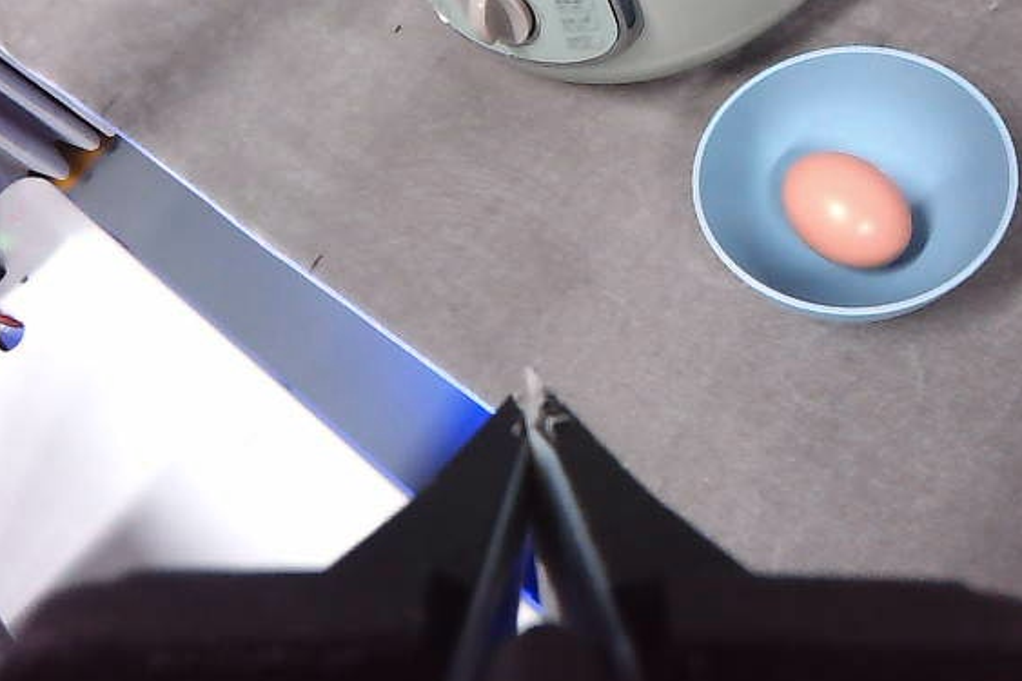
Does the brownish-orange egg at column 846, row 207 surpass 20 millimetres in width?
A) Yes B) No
A
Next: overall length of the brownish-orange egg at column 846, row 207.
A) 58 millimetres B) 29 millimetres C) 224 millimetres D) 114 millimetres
A
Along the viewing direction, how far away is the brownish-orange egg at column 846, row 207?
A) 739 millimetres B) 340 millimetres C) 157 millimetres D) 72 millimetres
B
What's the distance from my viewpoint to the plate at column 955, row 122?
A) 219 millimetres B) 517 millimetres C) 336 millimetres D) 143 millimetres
C
